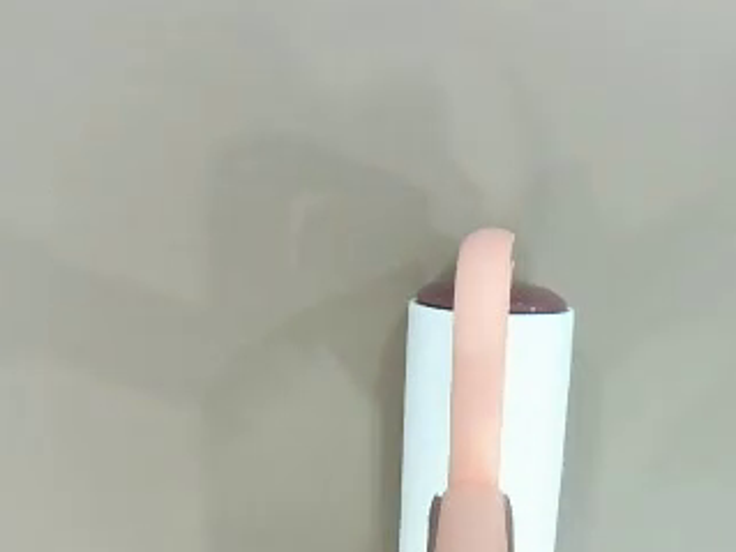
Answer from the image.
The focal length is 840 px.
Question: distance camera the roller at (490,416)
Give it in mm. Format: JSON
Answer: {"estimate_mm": 154}

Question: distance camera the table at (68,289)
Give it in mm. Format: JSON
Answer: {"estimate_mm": 213}

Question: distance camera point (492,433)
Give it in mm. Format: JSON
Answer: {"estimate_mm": 154}

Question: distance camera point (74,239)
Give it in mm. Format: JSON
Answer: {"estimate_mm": 212}

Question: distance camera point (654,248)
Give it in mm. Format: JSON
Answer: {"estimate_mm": 263}

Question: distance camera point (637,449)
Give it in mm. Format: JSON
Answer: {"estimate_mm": 269}

